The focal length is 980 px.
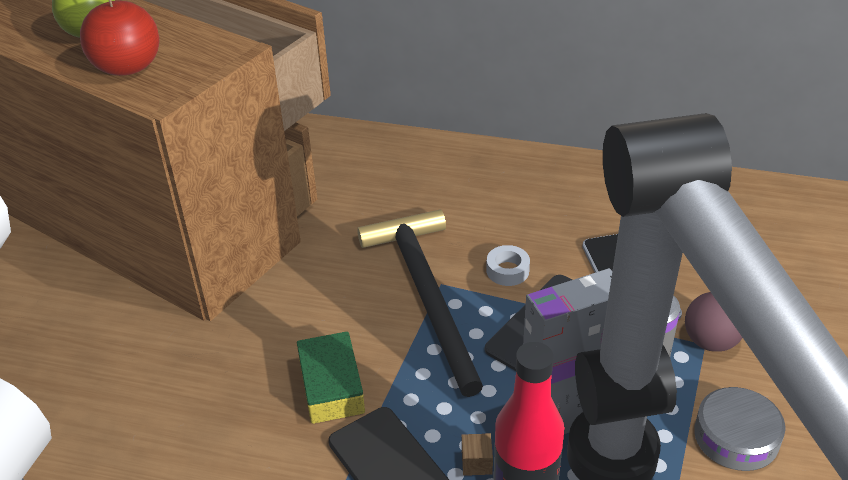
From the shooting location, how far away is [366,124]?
1.441 metres

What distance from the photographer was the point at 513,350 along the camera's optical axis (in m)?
1.092

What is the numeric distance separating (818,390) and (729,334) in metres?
0.371

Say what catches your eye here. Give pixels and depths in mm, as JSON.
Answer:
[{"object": "can", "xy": [739, 428], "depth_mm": 972}, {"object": "block", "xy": [477, 454], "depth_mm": 964}]

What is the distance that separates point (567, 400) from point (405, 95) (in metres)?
0.624

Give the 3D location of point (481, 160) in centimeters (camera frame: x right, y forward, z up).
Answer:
(8.1, 136.8, 11.2)

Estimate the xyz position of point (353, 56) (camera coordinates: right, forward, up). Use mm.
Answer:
(-103, 1423, 268)

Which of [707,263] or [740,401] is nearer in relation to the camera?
[707,263]

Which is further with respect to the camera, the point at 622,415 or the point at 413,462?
the point at 413,462

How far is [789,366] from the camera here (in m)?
0.690

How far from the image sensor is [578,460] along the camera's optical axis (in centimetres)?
95.4

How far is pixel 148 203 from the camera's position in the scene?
1063 mm

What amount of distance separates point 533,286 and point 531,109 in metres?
0.335

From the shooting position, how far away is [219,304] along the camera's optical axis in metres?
1.153

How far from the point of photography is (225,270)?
44.82 inches

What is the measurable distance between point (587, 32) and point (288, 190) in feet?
1.495

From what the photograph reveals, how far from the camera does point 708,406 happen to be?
993mm

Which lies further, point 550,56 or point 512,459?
point 550,56
